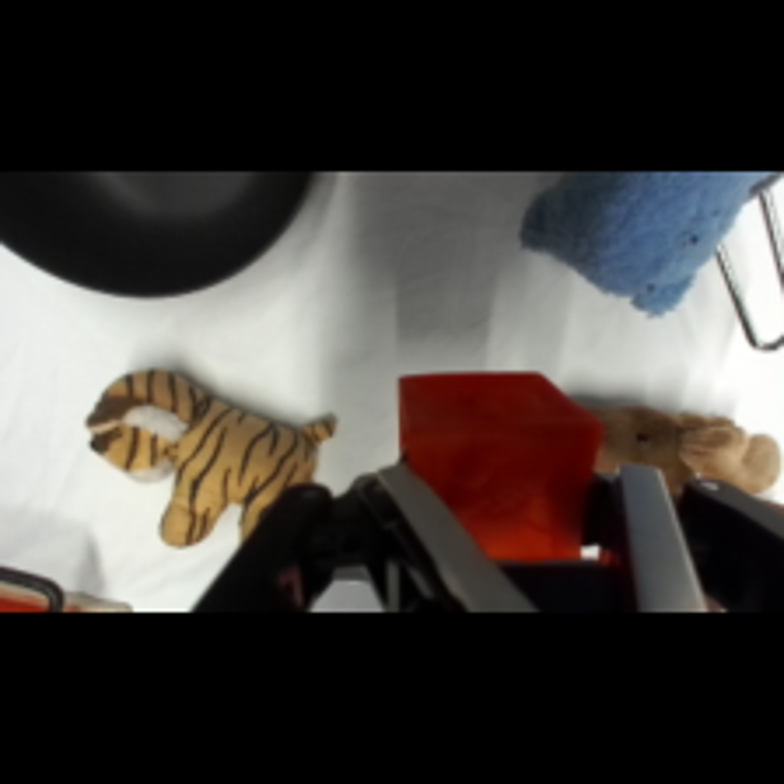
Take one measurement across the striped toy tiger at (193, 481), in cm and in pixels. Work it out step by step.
True size ≈ 8.6 cm
Edge pixels: (175, 545), (218, 398)
Size in the image = sqrt((218 - 175)^2 + (545 - 398)^2) = 153 px
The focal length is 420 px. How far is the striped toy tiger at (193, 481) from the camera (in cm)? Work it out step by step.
Distance from the camera = focal length * true size / size in the image = 420 * 8.6 / 153 = 23.6 cm
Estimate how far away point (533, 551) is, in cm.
12.8
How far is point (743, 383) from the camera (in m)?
0.291
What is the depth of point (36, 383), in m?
0.272
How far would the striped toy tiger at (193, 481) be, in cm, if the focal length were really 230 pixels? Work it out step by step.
Distance from the camera = focal length * true size / size in the image = 230 * 8.6 / 153 = 12.9 cm
